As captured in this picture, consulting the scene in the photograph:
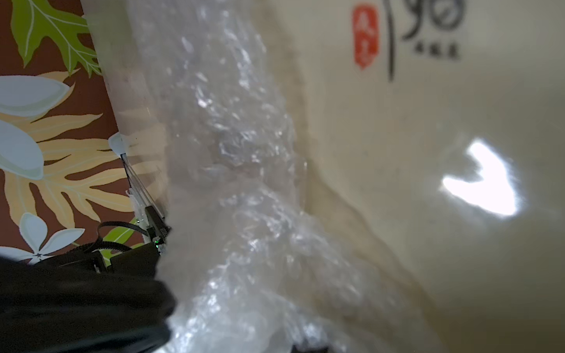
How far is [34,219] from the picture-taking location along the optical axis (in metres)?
0.53

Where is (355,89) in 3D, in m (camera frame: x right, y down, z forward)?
(0.018, -0.020, 0.064)

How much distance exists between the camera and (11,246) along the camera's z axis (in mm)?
523

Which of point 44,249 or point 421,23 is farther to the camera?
point 44,249

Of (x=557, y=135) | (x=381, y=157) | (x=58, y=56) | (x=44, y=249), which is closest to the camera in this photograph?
(x=557, y=135)

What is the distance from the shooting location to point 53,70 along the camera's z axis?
0.49 m

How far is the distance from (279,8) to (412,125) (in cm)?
4.8

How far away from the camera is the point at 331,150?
0.07 m

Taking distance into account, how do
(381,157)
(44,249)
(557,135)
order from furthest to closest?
(44,249), (381,157), (557,135)

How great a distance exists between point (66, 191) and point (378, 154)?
25.63 inches

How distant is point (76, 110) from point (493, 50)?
0.64 m

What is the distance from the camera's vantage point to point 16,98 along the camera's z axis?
0.47 metres

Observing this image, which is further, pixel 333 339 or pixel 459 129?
pixel 333 339

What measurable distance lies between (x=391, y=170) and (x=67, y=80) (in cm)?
61.4

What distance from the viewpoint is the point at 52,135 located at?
1.683 feet

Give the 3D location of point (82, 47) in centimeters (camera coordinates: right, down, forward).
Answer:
(-34.3, -20.7, 50.6)

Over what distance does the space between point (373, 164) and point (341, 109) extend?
16 mm

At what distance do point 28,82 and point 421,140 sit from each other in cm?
62.4

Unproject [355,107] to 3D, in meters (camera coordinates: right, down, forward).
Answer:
(0.019, -0.016, 0.065)

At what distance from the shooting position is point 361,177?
0.07m

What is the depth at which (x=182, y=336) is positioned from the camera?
0.311 feet

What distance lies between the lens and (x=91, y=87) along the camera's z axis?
0.53 metres

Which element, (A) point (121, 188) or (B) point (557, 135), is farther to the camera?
(A) point (121, 188)
